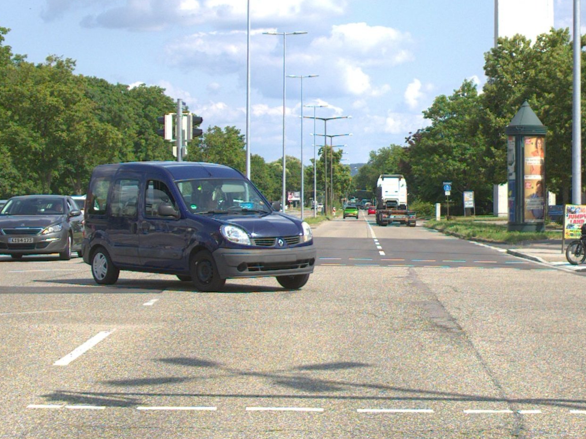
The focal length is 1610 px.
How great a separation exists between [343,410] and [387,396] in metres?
0.74

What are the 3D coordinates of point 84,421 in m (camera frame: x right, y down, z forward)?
(-1.27, 1.23, 9.89)

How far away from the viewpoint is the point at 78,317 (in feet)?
56.7

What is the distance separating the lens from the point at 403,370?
41.7 feet

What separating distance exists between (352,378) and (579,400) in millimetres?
1848

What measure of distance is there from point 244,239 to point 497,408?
10885mm

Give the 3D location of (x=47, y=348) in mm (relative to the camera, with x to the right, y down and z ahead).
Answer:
(-2117, 1104, 14017)

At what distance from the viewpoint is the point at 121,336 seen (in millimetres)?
15077

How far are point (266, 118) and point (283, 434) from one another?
1908 inches

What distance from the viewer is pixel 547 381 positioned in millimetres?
12022

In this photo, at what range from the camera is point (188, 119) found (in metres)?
35.7

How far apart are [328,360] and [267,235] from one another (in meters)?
8.15

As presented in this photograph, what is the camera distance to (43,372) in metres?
12.4

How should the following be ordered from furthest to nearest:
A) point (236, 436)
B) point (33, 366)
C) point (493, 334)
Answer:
point (493, 334) > point (33, 366) > point (236, 436)

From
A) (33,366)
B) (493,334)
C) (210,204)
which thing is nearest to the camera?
(33,366)

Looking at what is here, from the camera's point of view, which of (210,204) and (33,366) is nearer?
(33,366)

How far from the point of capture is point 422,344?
1447 cm

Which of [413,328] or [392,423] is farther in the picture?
[413,328]

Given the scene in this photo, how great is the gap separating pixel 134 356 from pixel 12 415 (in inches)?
130

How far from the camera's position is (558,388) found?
11617 mm

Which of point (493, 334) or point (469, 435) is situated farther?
point (493, 334)

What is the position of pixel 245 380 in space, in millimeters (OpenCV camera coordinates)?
(-345, 1176, 11847)

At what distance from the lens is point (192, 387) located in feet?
37.8
